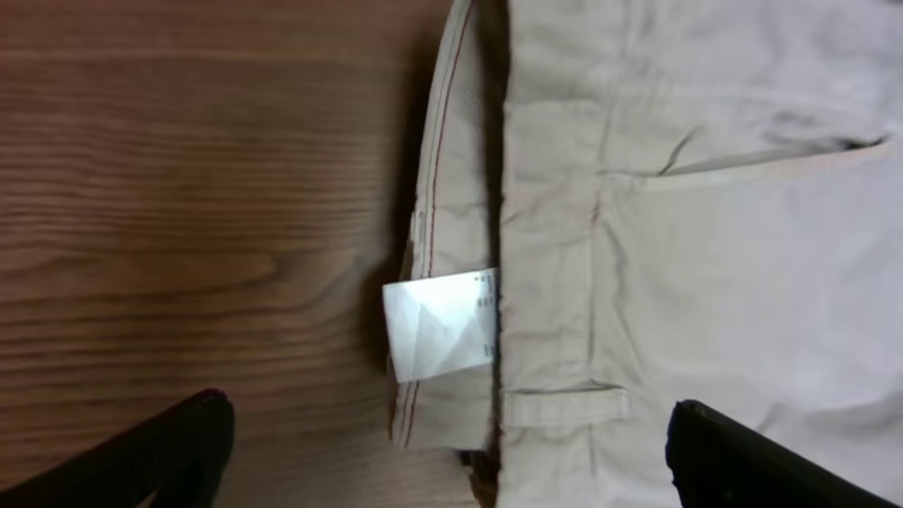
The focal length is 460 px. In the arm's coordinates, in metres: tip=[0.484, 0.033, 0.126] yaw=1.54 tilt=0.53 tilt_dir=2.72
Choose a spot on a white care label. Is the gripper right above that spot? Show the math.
White care label: at (443, 308)
Where the gripper would land: (405, 352)
Error right in the picture ~ 0.014 m
Error up in the picture ~ 0.015 m
Picture right, in the arm's axes = (cos(yaw), sin(yaw)) = (cos(1.54), sin(1.54)) = (0.031, 1.000)
Picture up, in the arm's axes = (-sin(yaw), cos(yaw)) = (-1.000, 0.031)
Move = error right * picture right + error up * picture up = 0.014 * (0.031, 1.000) + 0.015 * (-1.000, 0.031) = (-0.015, 0.014) m
New position = tip + move = (0.484, 0.033) + (-0.015, 0.014) = (0.469, 0.047) m
Distance to move = sqrt((-0.015)**2 + 0.014**2) = 0.021 m
Lined up (within 0.02 m)? 0.021 >= 0.02, so no
